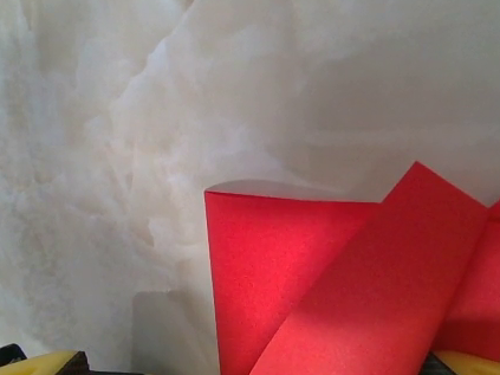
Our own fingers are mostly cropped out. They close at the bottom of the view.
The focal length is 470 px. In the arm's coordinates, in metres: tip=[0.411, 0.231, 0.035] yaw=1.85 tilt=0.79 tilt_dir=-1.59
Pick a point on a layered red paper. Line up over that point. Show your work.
Layered red paper: at (338, 293)
Where the gripper would land: (286, 354)
Gap right in the picture ≈ 0.011 m
Gap up in the picture ≈ 0.017 m
Picture right, in the arm's axes = (cos(yaw), sin(yaw)) = (cos(1.85), sin(1.85)) = (-0.276, 0.961)
Picture up, in the arm's axes = (-sin(yaw), cos(yaw)) = (-0.961, -0.276)
Move = gap right × picture right + gap up × picture up = 0.011 × (-0.276, 0.961) + 0.017 × (-0.961, -0.276) = (-0.019, 0.006) m
Goal = tip + move = (0.411, 0.231) + (-0.019, 0.006) = (0.392, 0.237) m
Length of the move = √((-0.019)² + 0.006²) = 0.01992 m
Lined up before the move (within 0.02 m)? 0.01992 < 0.02, so yes
